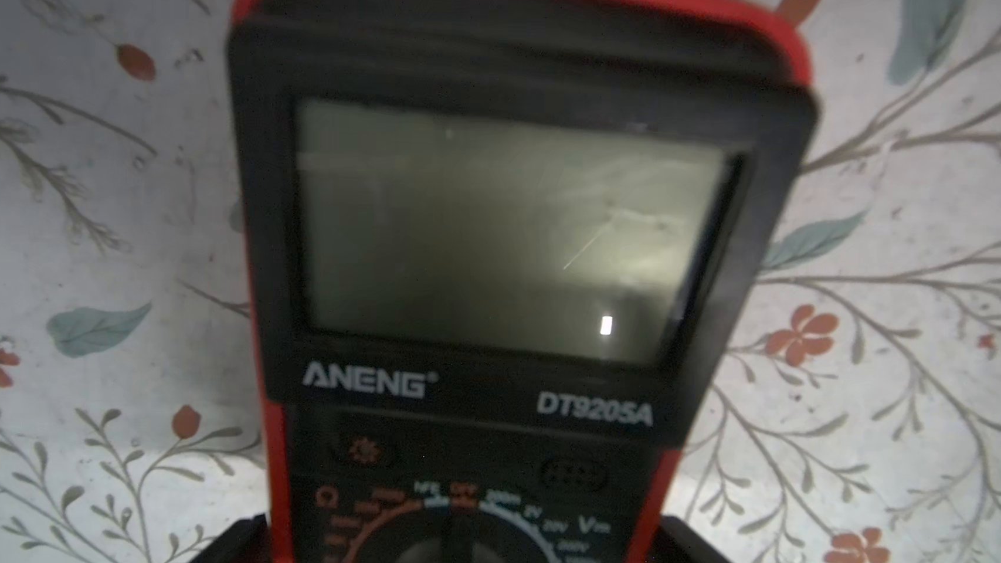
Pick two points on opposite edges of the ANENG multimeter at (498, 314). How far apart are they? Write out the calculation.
Real size: about 8.1 cm
Opposite edges: (254, 314), (737, 314)
Size in pixels = 737 - 254 = 483 px
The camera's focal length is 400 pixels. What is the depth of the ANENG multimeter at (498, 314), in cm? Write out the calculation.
Distance from the camera = focal length * real size / size in pixels = 400 * 8.1 / 483 = 6.7 cm
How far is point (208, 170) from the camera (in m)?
0.090
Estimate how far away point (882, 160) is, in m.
0.083
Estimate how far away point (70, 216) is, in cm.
9.5
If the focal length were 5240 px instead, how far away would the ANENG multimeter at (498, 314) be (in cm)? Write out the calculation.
Distance from the camera = focal length * real size / size in pixels = 5240 * 8.1 / 483 = 87.9 cm
